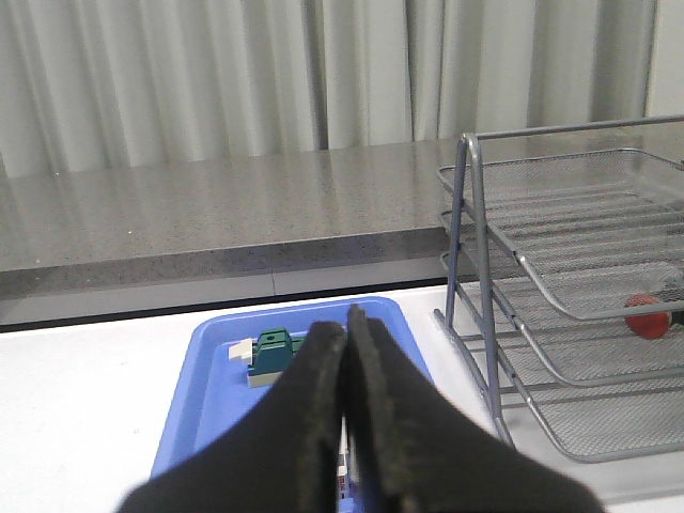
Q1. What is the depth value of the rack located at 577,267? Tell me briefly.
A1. Roughly 0.47 meters from the viewpoint.

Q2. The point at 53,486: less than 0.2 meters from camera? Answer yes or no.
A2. no

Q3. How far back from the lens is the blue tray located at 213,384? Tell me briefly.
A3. The depth is 0.59 meters.

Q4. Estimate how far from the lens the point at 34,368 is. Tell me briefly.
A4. Estimated at 0.66 meters.

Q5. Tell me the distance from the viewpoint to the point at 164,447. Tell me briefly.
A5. I'd say 0.47 meters.

